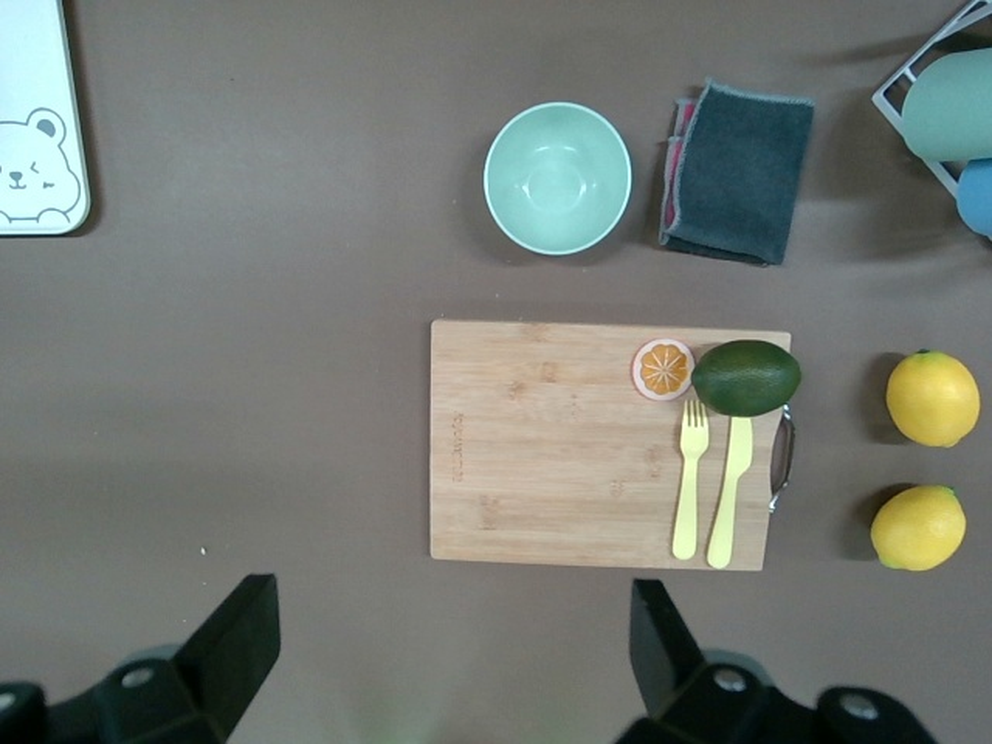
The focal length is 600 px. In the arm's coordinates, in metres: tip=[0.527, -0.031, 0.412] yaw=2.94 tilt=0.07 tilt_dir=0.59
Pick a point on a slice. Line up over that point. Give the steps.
Slice: at (662, 365)
Spot straight below the gripper: (503, 369)
Error right in the image ≈ 0.145 m
Error up in the image ≈ 0.004 m
Image right, in the arm's axes = (cos(yaw), sin(yaw)) = (cos(2.94), sin(2.94)) = (-0.980, 0.200)
Image up, in the arm's axes = (-sin(yaw), cos(yaw)) = (-0.200, -0.980)
Move = error right · image right + error up · image up = 0.145 · (-0.980, 0.200) + 0.004 · (-0.200, -0.980) = (-0.143, 0.025) m
Goal = tip + move = (0.527, -0.031) + (-0.143, 0.025) = (0.384, -0.006) m
Distance to move = √((-0.143)² + 0.025²) = 0.145 m
Already lined up (within 0.02 m)? 0.145 ≥ 0.02, so no
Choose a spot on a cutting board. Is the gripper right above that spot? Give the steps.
Cutting board: at (555, 464)
Spot straight below the gripper: (503, 369)
Error right in the image ≈ 0.049 m
Error up in the image ≈ -0.091 m
Image right, in the arm's axes = (cos(yaw), sin(yaw)) = (cos(2.94), sin(2.94)) = (-0.980, 0.200)
Image up, in the arm's axes = (-sin(yaw), cos(yaw)) = (-0.200, -0.980)
Move = error right · image right + error up · image up = 0.049 · (-0.980, 0.200) + (-0.091) · (-0.200, -0.980) = (-0.030, 0.099) m
Goal = tip + move = (0.527, -0.031) + (-0.030, 0.099) = (0.497, 0.068) m
Distance to move = √((-0.030)² + 0.099²) = 0.103 m
Lined up (within 0.02 m)? 0.103 ≥ 0.02, so no
